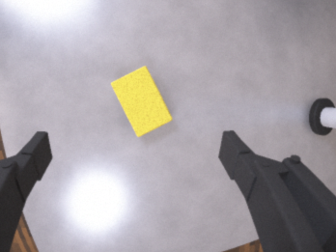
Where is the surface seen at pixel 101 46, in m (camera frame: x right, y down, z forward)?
(-0.123, -0.149, 0.392)

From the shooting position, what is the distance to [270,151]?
46.5 cm

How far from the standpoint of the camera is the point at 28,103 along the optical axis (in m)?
0.385

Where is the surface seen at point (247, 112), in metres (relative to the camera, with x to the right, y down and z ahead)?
(0.165, -0.025, 0.446)

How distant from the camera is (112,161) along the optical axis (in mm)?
421

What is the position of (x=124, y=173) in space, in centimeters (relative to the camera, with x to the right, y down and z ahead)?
(-8.3, 9.3, 42.7)

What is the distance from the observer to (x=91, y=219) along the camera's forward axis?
430mm

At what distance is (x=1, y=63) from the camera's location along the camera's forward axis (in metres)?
0.365

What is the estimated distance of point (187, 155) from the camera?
1.440ft

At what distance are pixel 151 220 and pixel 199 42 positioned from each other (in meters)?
0.375

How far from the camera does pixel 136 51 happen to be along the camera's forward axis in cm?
40.2

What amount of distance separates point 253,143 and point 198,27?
263mm

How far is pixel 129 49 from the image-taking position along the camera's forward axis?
1.312 ft

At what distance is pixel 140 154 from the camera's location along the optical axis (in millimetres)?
426
